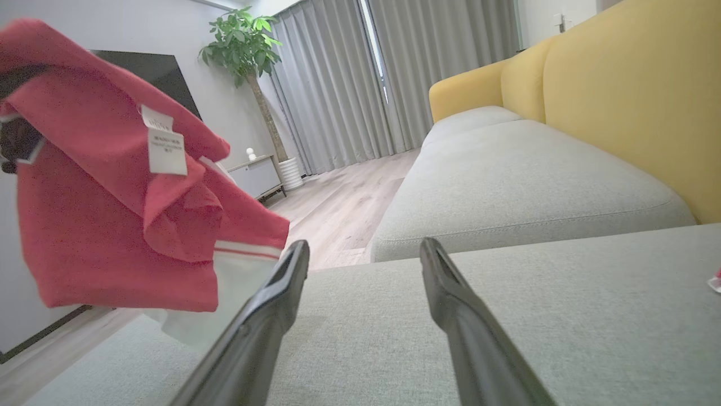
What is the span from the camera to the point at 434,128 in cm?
207.8

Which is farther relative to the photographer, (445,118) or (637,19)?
(445,118)

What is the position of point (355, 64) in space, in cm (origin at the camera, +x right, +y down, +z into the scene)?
(-6.9, -192.7, 329.6)

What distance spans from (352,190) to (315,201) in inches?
14.24

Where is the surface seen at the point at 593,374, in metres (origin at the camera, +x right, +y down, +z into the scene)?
(0.155, 0.099, 0.179)

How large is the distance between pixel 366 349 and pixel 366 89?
3599 millimetres

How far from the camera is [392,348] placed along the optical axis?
0.248 m

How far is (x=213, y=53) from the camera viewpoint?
2795 millimetres

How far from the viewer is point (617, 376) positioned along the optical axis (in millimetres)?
172

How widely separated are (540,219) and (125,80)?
569 mm

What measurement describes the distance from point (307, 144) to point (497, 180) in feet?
11.755

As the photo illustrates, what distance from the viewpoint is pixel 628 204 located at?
43.6 centimetres

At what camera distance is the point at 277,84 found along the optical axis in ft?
12.022

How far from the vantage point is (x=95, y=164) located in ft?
0.599

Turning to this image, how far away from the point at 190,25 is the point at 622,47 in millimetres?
3455

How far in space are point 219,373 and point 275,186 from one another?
3042 millimetres

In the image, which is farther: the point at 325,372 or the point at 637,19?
the point at 637,19

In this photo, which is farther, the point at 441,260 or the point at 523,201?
the point at 523,201

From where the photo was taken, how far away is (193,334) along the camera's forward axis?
261mm

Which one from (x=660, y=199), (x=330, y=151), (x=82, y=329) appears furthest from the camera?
(x=330, y=151)

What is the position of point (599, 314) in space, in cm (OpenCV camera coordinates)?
(19.4, 7.2, 22.0)

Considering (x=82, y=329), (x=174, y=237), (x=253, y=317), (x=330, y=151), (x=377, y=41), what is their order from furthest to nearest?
(x=330, y=151) → (x=377, y=41) → (x=82, y=329) → (x=174, y=237) → (x=253, y=317)

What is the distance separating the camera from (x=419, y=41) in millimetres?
3014
